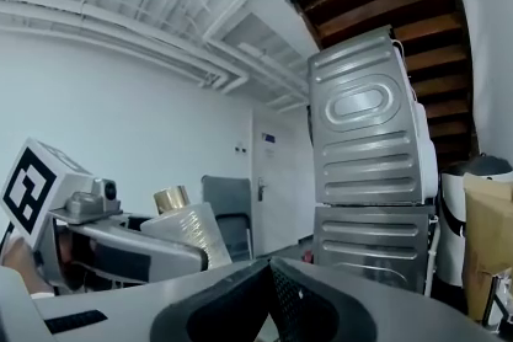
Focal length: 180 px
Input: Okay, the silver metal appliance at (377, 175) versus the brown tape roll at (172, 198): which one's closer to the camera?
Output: brown tape roll
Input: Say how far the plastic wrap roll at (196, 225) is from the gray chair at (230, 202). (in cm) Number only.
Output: 189.8
